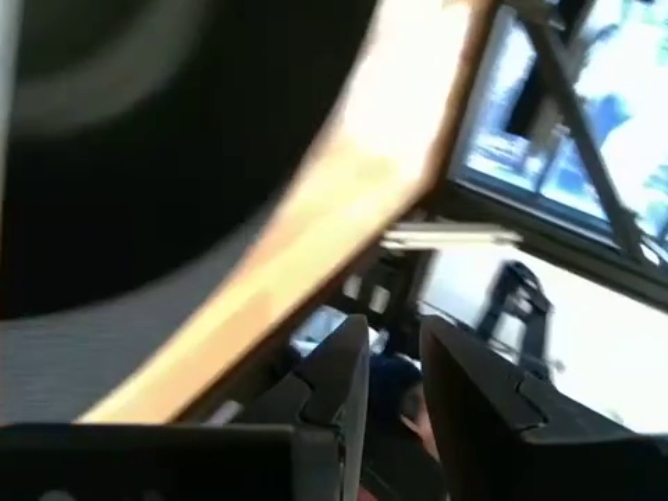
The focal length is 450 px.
Is the spot at pixel (301,322) more than 2 feet from where the picture was taken?
No.

Is the spot at pixel (628,82) more than 9.8 feet from where the picture was taken?
No.

Is the spot at pixel (631,27) more than 15 feet from where the picture was taken?
No.

Is the spot at pixel (658,75) more than 4 feet from where the picture was taken?
Yes.

Is the spot at pixel (17,174) more than 0.7 feet from where the picture was taken?
No.

Is the spot at pixel (398,305) more than 1 foot from where the picture was taken?
Yes.

Tell me the distance from the viewpoint to the spot at pixel (643,113). In feet, please. A rough figure will do.
7 feet.

